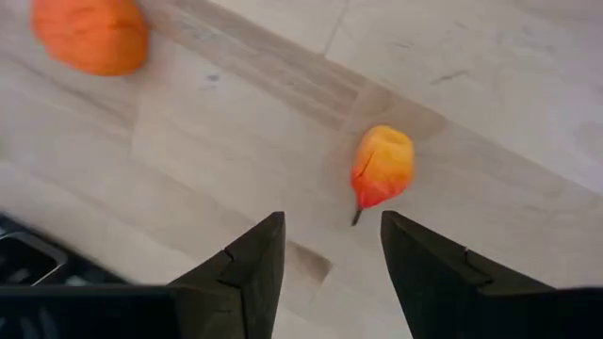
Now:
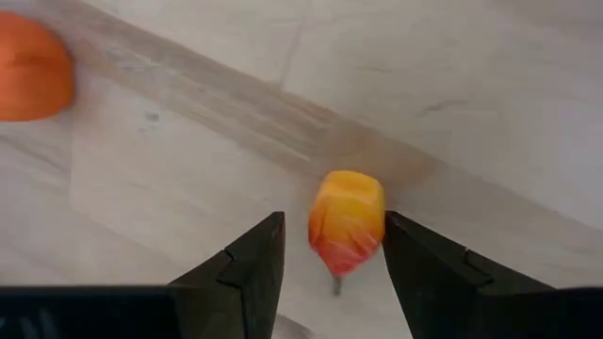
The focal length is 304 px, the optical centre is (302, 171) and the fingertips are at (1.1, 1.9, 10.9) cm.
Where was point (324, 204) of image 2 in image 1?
[370, 150]
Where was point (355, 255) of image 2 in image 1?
[386, 192]
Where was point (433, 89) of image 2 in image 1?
[447, 64]
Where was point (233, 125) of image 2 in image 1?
[282, 86]
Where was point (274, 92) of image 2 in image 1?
[318, 60]
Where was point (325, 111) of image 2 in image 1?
[358, 77]
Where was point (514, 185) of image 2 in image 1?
[505, 141]
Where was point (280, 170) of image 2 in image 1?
[319, 125]
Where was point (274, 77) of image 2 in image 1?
[320, 48]
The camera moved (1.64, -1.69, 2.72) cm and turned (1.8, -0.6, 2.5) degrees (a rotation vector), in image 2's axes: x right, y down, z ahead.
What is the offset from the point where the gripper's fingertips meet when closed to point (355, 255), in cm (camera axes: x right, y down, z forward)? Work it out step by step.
Same point in image 1: (386, 192)
Lens distortion: small
Without the rotation = (386, 192) rotated by (-1.8, 0.6, -2.5) degrees = (391, 198)
Parallax in y = 198 - 255 = -57 px
Pixels from centre = 198 - 171 = 27 px
Depth = (focal length * move down - pixels from centre * move ahead) / parallax = (304 * (-1.69) - 27 * 2.72) / (-57) = (-513.76 - 73.44) / (-57) = -587.2 / (-57) = 10.3 cm
Right of the camera = (x - centre x) * depth / focal length = (355 - 302) * 10.3 / 304 = 1.8 cm
Down from the camera = (y - centre y) * depth / focal length = (255 - 171) * 10.3 / 304 = 2.8 cm
From the fingertips = (right, down, depth) - fingertips = (1.8, 2.8, 10.3) - (1.1, 1.9, 10.9) = (0.7, 0.9, -0.6) cm
Between the fingers? yes
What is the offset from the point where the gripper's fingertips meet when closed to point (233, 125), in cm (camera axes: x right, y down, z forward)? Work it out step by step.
Same point in image 1: (282, 86)
Lens distortion: small
Without the rotation = (282, 86) rotated by (-1.8, 0.6, -2.5) degrees = (282, 97)
Parallax in x = 282 - 233 = 49 px
Pixels from centre = 282 - 302 = -20 px
Depth = (focal length * move right - pixels from centre * move ahead) / parallax = (304 * 1.64 - (-20) * 2.72) / 49 = (498.56 - (-54.4)) / 49 = 552.96 / 49 = 11.3 cm
Right of the camera = (x - centre x) * depth / focal length = (233 - 302) * 11.3 / 304 = -2.6 cm
Down from the camera = (y - centre y) * depth / focal length = (125 - 171) * 11.3 / 304 = -1.7 cm
From the fingertips = (right, down, depth) - fingertips = (-2.6, -1.7, 11.3) - (1.1, 1.9, 10.9) = (-3.7, -3.6, 0.4) cm
Between the fingers? no
